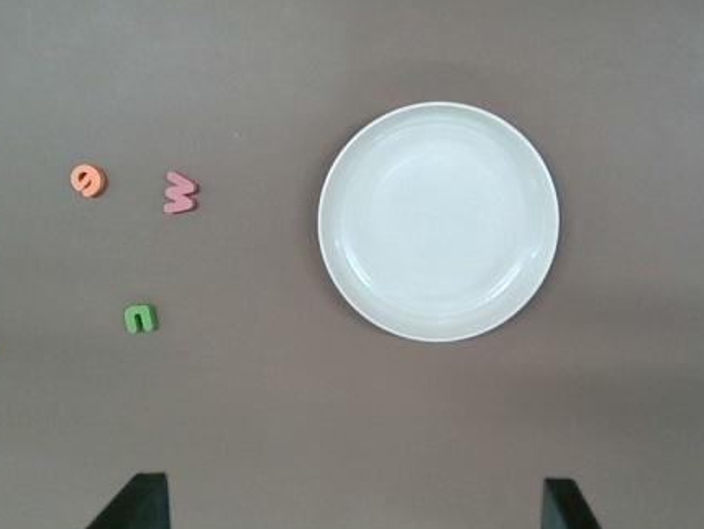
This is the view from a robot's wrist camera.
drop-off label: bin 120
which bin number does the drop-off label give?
bin 120
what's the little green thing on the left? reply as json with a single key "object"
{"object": "toy letter"}
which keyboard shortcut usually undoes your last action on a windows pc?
ctrl+z
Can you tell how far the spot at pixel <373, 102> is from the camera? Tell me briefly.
Maybe 530 mm.
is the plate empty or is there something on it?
the plate is empty.
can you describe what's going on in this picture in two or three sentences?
a round white plate sits on a plain grey-brown surface, right of centre. three small coloured letter shapes, orange, pink and green, are spread out on the left. two dark gripper tips poke in at the bottom edge.
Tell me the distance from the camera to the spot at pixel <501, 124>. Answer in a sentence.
It's roughly 499 mm from the lens.
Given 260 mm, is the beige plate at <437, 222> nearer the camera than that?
no
